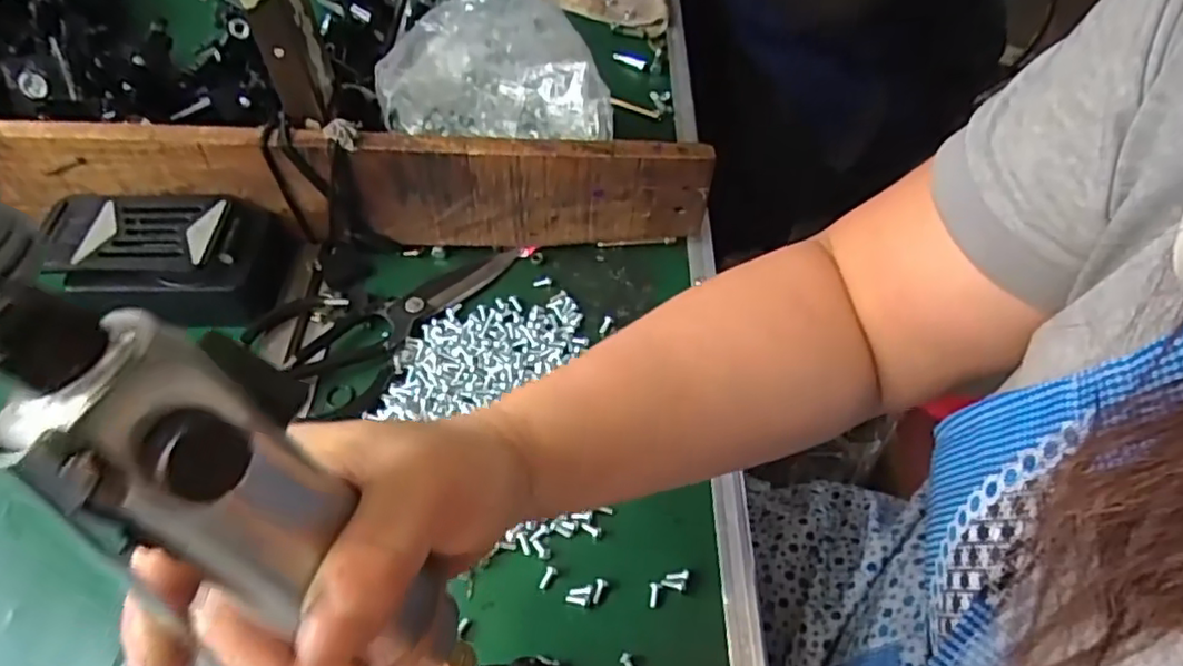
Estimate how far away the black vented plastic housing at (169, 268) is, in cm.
47.5
